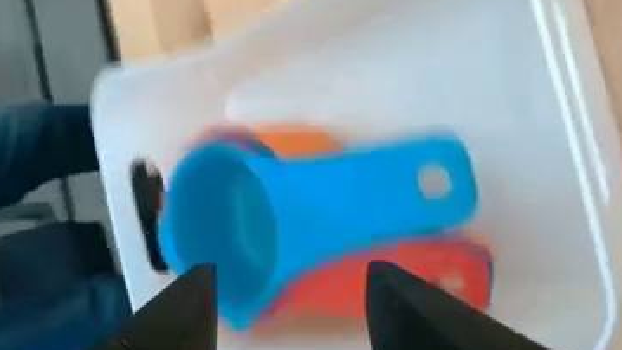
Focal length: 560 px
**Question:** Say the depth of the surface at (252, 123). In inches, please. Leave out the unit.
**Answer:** 11.4

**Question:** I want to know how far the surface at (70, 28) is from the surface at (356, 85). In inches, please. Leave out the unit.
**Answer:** 70.2

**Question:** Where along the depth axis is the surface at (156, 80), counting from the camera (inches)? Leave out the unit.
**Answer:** 10.1

